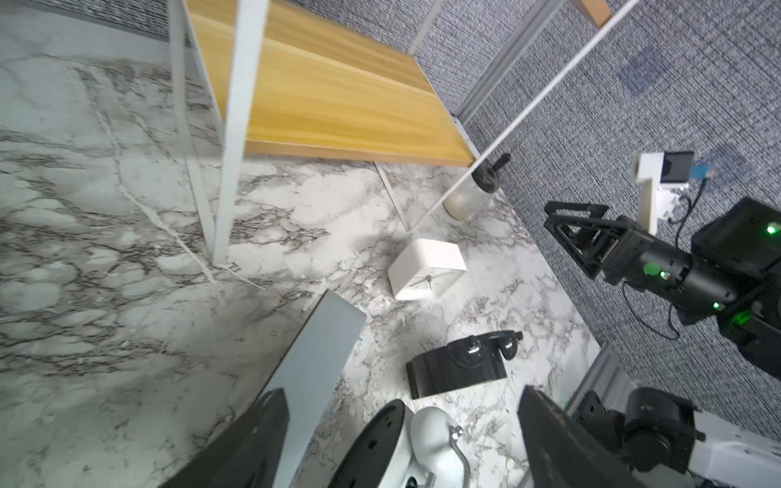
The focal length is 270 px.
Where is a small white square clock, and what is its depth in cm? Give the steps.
Position in the image: (427, 268)
Edge pixels: (389, 278), (463, 259)
Apparent size = √((463 − 389)² + (278 − 259)²) = 76 px
Actual size ≈ 10.2 cm
Distance = focal length × actual size ÷ apparent size = 270 × 10.2 ÷ 76 = 36.2 cm
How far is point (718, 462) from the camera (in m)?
0.330
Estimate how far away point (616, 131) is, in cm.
61.6
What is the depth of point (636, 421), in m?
0.369
